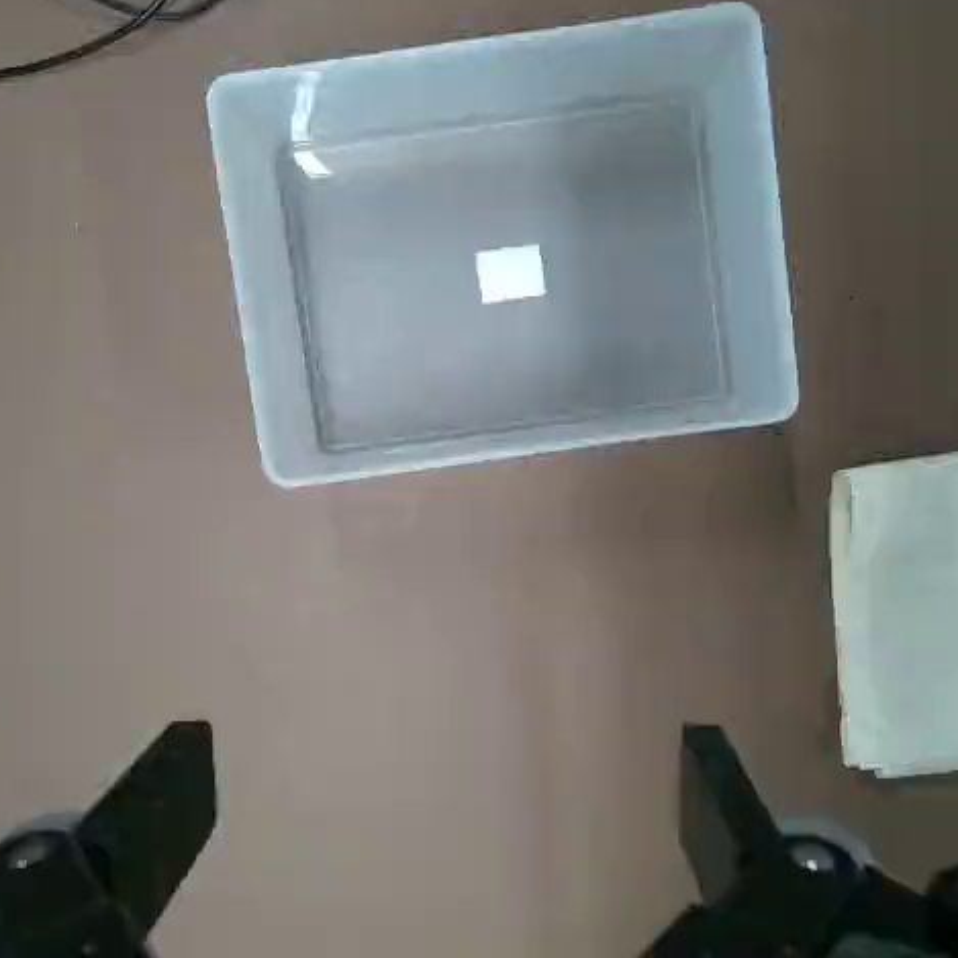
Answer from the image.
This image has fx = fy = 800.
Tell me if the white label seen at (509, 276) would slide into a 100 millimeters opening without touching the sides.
Yes.
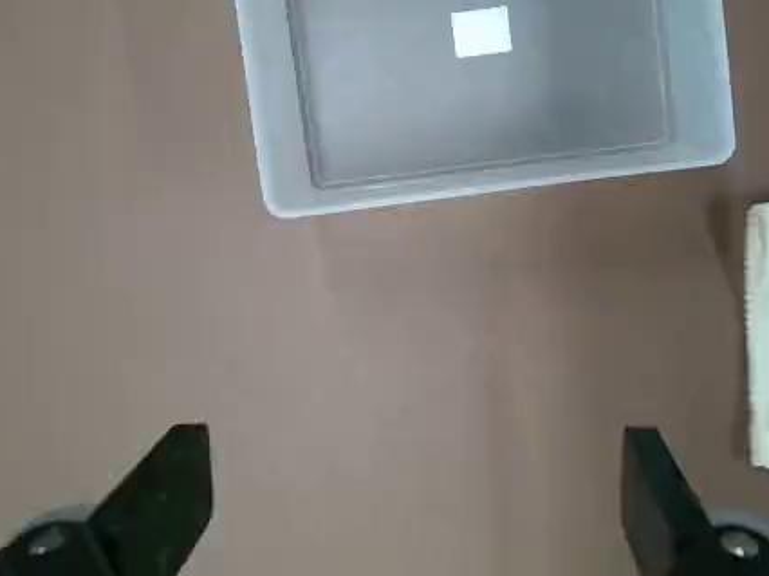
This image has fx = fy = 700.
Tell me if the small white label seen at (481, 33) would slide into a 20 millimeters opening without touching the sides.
No.
